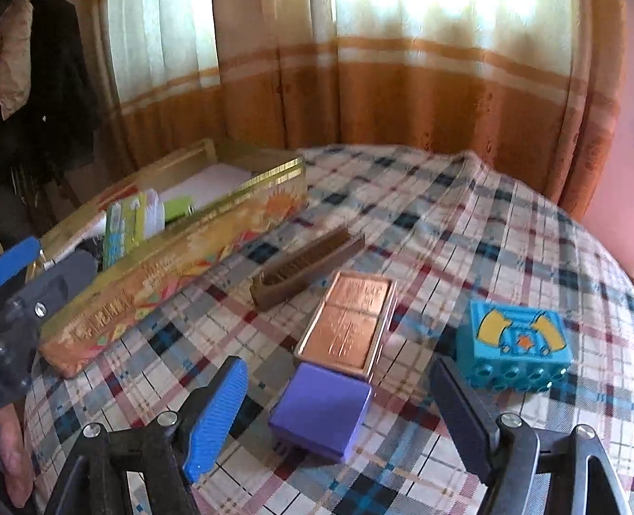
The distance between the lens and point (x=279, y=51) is 60.8 cm.
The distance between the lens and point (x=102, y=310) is 15.5 cm.
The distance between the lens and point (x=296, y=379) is 13.1 cm.
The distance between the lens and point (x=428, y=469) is 10.1 cm.
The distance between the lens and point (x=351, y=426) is 11.0 cm.
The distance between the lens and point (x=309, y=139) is 75.0 cm.
